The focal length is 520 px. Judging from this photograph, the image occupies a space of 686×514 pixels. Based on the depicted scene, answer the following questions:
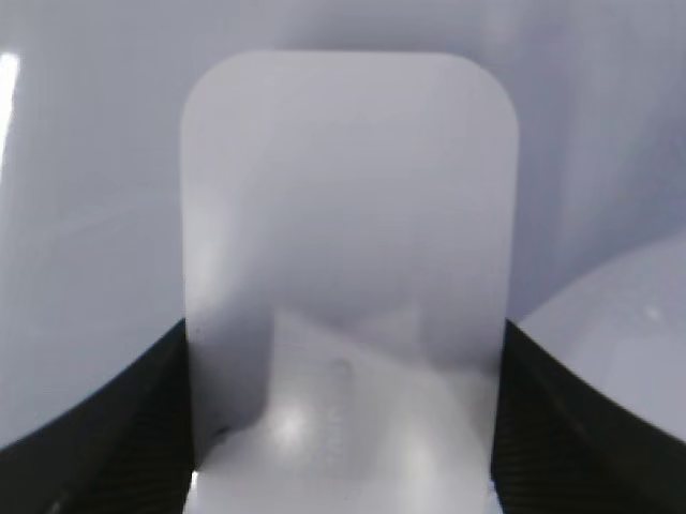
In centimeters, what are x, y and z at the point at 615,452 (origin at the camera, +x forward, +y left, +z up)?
(6.8, -3.5, -2.8)

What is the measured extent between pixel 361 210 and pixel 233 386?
4.2 cm

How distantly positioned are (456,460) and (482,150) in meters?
0.061

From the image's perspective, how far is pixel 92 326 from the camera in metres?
0.144

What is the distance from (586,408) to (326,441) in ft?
0.161

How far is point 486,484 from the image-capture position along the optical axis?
0.106 m

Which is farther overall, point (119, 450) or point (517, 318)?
point (517, 318)

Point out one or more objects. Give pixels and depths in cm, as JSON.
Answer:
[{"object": "eraser", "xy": [347, 267], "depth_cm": 9.5}]

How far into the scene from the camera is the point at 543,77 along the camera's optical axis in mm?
121

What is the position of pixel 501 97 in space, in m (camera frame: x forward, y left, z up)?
(0.088, -0.026, 0.023)

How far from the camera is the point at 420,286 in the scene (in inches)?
3.76

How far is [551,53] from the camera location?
119mm

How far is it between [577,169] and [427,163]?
2.20 inches

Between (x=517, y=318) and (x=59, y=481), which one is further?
(x=517, y=318)

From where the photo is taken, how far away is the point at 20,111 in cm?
12.8

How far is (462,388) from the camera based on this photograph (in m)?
0.101

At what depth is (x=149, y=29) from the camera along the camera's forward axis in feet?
0.398
